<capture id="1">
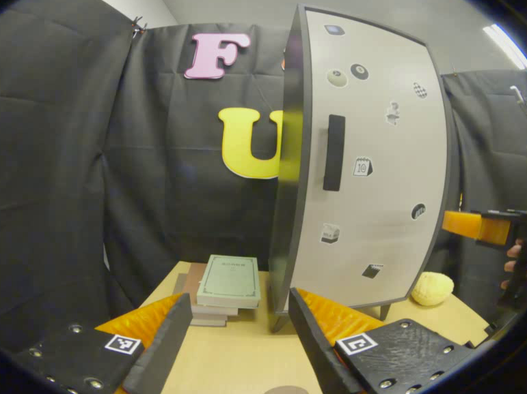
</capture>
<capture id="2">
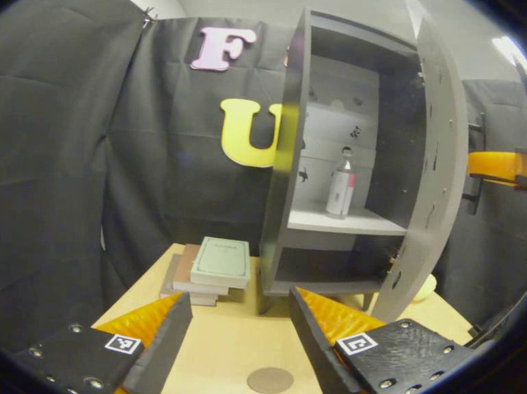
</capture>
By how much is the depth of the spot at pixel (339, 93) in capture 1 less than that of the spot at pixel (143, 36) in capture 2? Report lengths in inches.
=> 14.3 in
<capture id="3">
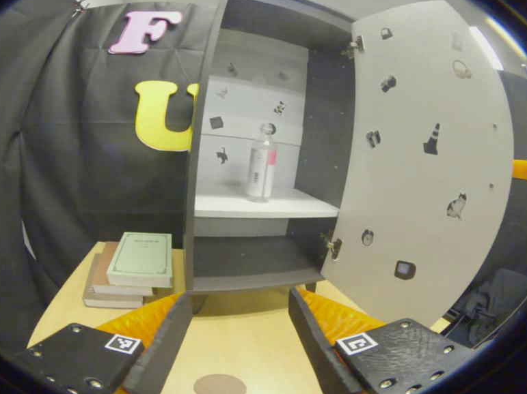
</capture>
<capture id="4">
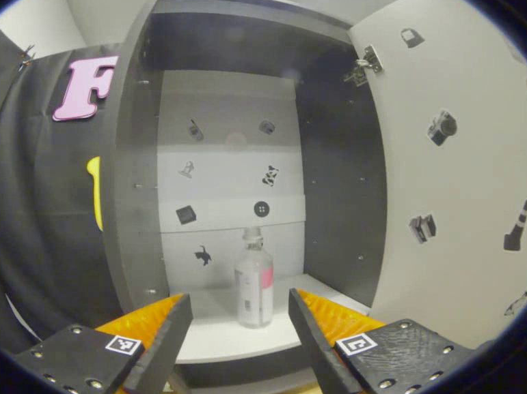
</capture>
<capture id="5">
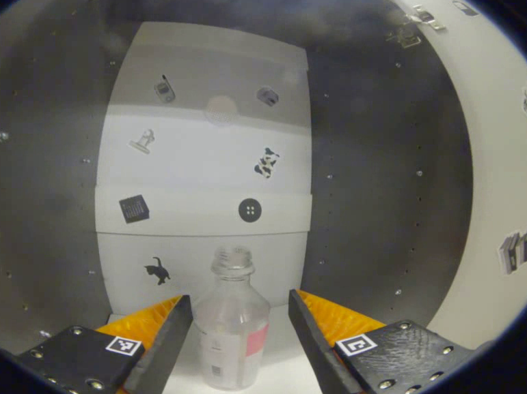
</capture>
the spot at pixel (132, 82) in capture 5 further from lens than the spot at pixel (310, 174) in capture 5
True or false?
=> False
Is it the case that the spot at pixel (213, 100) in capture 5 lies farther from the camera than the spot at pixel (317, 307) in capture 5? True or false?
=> True
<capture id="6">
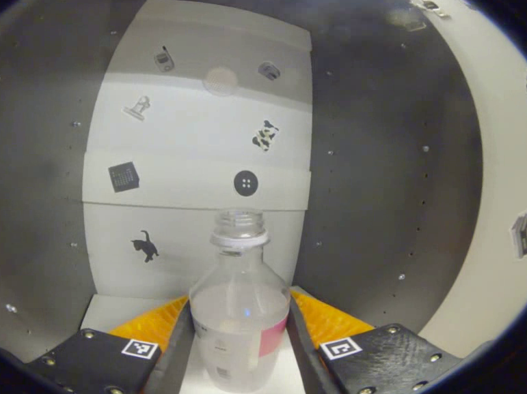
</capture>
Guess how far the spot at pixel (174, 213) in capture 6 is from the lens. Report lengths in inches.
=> Roughly 11.4 in
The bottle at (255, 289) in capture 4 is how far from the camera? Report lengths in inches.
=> Roughly 12.4 in
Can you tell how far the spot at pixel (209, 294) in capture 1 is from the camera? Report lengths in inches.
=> Roughly 20.5 in
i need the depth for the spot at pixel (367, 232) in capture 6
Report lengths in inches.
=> Roughly 10.5 in
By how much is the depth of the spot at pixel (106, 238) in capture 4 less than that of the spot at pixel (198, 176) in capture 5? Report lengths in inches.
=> 6.5 in
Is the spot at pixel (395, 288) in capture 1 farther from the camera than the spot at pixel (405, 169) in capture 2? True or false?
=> False
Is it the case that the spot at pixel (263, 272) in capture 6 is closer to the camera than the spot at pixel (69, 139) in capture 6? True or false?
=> True
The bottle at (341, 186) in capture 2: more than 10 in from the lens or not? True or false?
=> True
